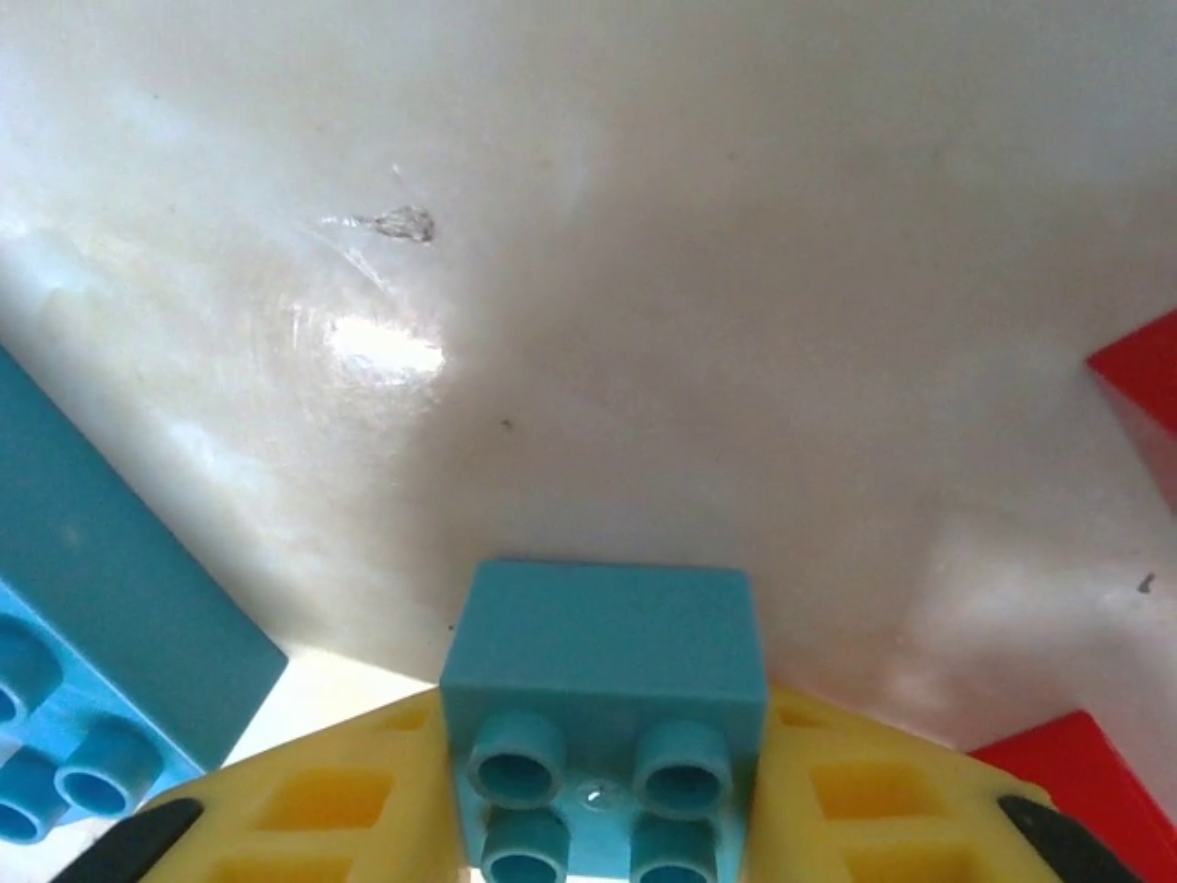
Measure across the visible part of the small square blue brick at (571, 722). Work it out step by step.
Real size ≈ 3.1 cm
Edge pixels: (447, 722), (762, 722)
Size in the image = 762 - 447 = 315 px
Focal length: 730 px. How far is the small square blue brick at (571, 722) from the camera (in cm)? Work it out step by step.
Depth = focal length * real size / size in the image = 730 * 3.1 / 315 = 7.2 cm
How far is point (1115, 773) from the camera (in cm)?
8.2
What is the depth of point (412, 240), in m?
0.07
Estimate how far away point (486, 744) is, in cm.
6.9
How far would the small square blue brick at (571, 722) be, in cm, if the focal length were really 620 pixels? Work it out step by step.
Depth = focal length * real size / size in the image = 620 * 3.1 / 315 = 6.1 cm
